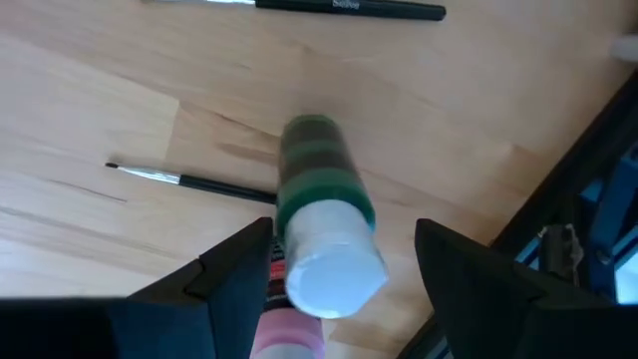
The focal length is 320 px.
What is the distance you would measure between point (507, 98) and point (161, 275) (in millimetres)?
229

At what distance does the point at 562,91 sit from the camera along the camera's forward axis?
0.556 feet

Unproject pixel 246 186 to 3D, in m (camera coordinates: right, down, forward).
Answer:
(-0.040, 0.006, 0.181)

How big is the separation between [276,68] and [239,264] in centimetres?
10.7

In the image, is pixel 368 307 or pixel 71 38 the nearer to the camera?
pixel 71 38

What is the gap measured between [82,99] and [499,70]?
0.20 metres

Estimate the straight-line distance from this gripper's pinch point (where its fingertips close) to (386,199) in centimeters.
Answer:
8.9

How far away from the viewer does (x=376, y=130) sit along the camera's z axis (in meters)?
0.17

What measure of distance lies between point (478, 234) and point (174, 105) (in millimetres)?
197

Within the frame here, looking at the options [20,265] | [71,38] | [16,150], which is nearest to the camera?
[71,38]

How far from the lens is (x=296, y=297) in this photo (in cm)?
8.7

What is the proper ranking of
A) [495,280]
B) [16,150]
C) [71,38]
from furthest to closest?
1. [16,150]
2. [71,38]
3. [495,280]

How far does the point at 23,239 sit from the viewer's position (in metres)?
0.19

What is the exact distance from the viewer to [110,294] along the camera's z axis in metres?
0.21

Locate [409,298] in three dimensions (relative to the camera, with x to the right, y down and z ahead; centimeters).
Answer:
(6.7, 8.9, 23.6)

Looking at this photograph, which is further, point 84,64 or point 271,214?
point 271,214

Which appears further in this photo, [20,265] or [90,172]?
[20,265]

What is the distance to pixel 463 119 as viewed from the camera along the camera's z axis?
0.17m

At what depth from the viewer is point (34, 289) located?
0.670ft

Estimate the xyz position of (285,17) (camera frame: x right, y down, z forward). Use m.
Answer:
(-0.014, -0.070, 0.143)

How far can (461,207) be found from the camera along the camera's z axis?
200 millimetres

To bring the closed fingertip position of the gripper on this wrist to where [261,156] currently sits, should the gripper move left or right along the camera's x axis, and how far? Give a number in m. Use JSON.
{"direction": "left", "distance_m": 0.040}

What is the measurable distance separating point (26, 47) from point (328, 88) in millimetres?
134

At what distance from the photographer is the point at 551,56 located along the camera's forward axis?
0.526 ft

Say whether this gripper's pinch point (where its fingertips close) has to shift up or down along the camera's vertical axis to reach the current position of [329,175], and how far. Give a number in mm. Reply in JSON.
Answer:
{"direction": "up", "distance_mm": 19}

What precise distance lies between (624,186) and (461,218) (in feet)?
0.26

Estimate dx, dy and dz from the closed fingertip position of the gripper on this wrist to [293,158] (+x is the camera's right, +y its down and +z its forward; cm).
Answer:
(-2.0, -2.6, 1.5)
